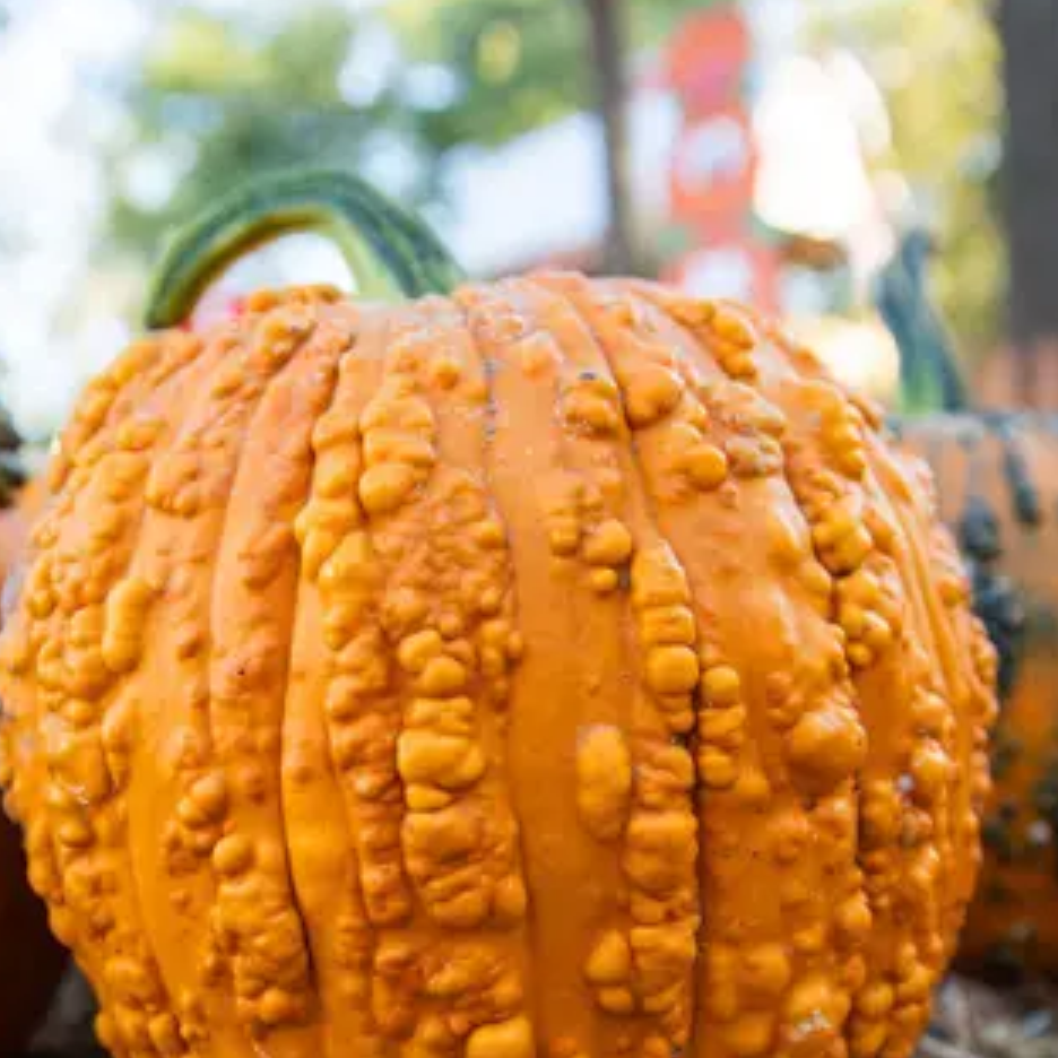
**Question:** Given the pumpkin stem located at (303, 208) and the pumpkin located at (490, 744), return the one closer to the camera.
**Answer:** the pumpkin

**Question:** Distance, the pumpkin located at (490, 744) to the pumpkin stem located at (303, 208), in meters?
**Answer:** about 0.202 m

